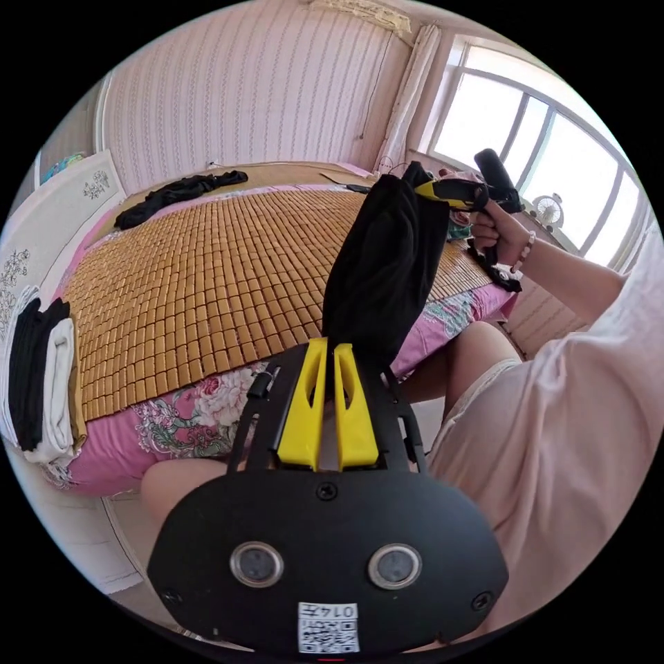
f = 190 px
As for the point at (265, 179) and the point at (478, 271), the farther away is the point at (265, 179).
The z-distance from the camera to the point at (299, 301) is 36 cm.
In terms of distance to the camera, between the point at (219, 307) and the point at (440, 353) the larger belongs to the point at (440, 353).
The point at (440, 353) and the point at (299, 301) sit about 38 cm from each other.
